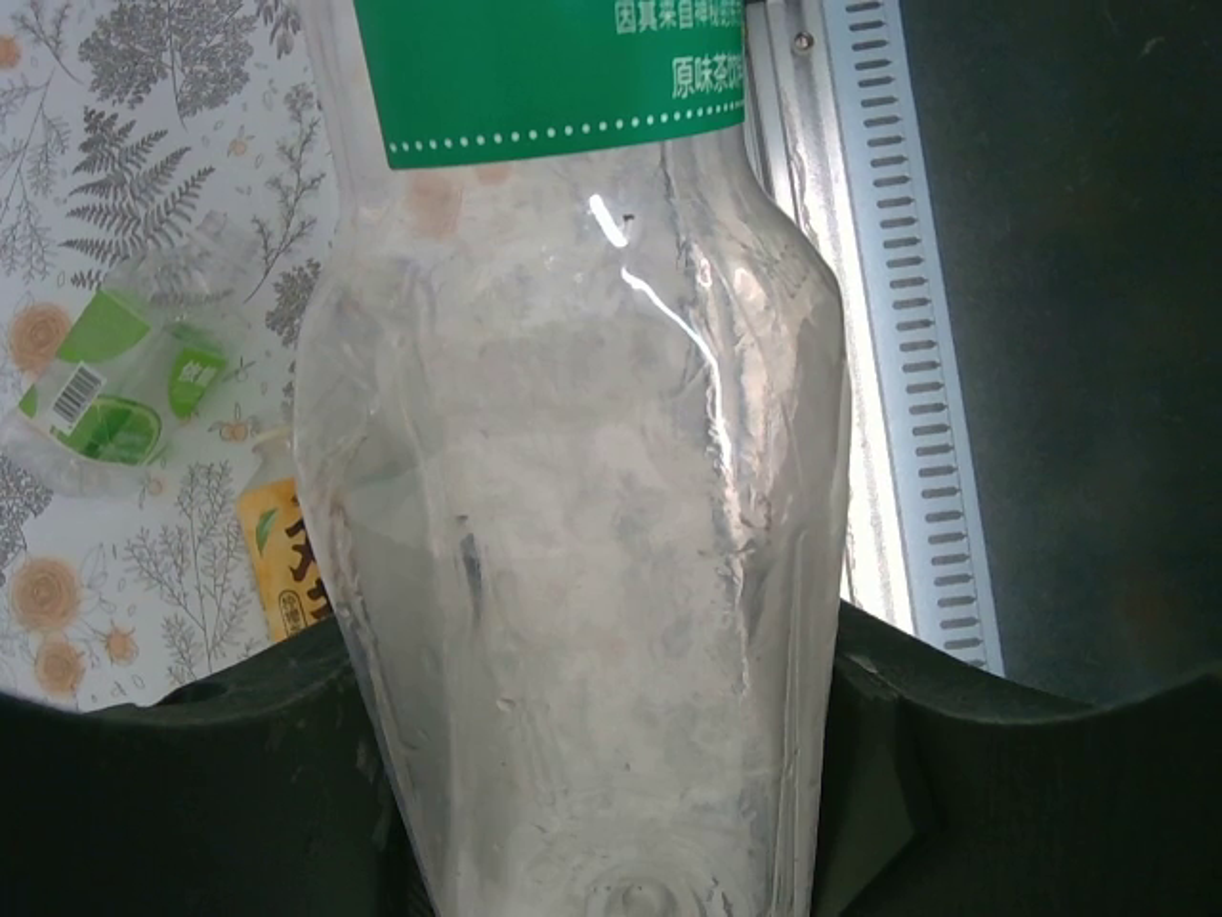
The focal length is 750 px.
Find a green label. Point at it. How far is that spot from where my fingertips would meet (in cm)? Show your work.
Where the fingertips would meet: at (610, 554), depth ≈ 14.9 cm
Green label: at (482, 81), depth ≈ 5.6 cm
Forward = object depth - fingertip depth = 5.6 - 14.9 = -9.3 cm
Right of the fingertips ≈ -1.0 cm
Down from the fingertips ≈ -4.7 cm
Total distance = √(forward² + right² + down²) = √((-9.3)² + (-1.0)² + (-4.7)²) = 10.5 cm
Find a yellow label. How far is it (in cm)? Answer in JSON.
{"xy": [294, 600], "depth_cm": 34.3}
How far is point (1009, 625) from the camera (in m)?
0.377
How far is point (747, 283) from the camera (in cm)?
6.9
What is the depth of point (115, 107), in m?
0.433
